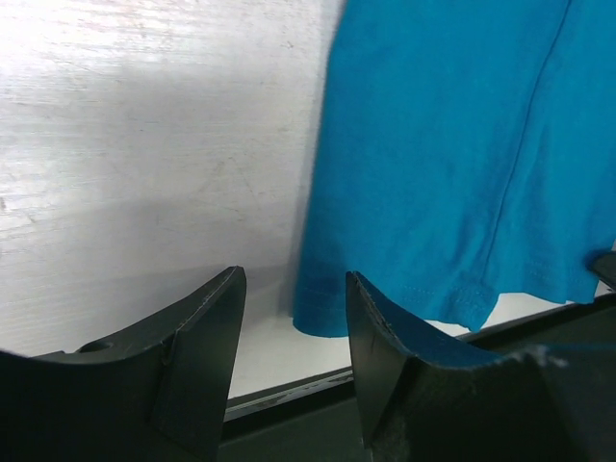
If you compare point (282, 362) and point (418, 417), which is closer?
point (418, 417)

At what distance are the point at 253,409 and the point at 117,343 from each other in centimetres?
12.6

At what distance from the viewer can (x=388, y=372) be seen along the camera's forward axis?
7.0cm

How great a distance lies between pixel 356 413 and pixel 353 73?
176 millimetres

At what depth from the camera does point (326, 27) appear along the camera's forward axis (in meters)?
0.130

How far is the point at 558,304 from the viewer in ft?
0.833

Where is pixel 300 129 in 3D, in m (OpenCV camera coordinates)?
(-0.002, -0.039, 0.139)

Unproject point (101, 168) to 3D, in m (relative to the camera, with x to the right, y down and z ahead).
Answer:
(-0.064, -0.021, 0.118)

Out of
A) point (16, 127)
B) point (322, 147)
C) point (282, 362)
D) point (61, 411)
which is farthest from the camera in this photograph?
point (282, 362)

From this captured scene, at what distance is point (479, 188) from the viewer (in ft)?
0.589

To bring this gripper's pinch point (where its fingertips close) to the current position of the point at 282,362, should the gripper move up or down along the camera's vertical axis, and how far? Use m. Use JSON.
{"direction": "down", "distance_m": 0.042}

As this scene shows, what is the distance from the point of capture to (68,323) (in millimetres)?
131

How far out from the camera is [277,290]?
0.161 meters

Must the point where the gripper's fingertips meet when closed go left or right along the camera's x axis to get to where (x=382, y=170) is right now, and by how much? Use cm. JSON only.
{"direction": "right", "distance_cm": 3.7}

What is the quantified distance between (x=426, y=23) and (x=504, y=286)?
15.1cm

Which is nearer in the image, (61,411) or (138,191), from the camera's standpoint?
(61,411)

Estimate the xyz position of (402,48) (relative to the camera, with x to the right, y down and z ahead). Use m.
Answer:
(0.037, -0.070, 0.142)

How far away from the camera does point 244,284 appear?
151 mm

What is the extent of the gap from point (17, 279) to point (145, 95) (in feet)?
0.236

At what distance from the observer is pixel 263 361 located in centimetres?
17.2

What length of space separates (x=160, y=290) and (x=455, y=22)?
6.05 inches

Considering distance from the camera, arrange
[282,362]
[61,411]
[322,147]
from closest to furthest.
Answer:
[61,411] → [322,147] → [282,362]

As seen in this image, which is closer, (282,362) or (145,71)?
(145,71)

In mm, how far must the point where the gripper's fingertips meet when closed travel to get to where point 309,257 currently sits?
13

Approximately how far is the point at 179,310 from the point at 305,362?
0.099 m

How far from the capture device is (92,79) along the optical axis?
109 millimetres

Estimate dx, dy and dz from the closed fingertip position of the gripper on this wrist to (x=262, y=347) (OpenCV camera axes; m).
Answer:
(-0.014, 0.033, 0.019)
